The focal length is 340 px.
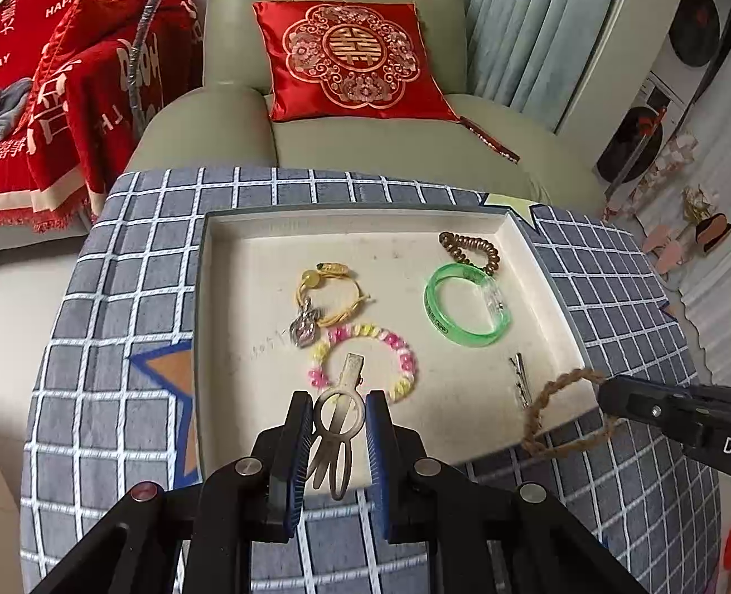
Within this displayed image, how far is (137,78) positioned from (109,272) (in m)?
0.456

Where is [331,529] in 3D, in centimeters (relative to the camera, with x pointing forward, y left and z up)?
(17.1, 1.8, -13.8)

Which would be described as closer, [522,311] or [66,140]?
[522,311]

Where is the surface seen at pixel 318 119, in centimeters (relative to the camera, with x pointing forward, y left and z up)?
(61.9, 8.8, 35.7)

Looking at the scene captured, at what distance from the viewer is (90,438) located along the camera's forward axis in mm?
161

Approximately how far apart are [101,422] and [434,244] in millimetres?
311

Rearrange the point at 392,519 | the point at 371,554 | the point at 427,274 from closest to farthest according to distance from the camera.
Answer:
the point at 392,519 → the point at 371,554 → the point at 427,274

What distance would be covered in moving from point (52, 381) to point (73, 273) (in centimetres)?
10.2

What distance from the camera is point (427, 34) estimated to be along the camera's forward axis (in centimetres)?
73.6

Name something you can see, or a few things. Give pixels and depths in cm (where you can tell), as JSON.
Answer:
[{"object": "metal hair clip", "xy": [338, 423]}, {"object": "tray", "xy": [223, 243], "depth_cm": 26.8}]

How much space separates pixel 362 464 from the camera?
0.194 metres

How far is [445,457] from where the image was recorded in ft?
0.680

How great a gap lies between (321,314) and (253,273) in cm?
6.4

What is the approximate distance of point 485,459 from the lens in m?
0.214

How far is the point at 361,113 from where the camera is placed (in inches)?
24.94

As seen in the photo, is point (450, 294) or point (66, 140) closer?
point (450, 294)

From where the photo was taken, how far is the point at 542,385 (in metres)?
0.255

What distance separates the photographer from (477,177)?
565 millimetres
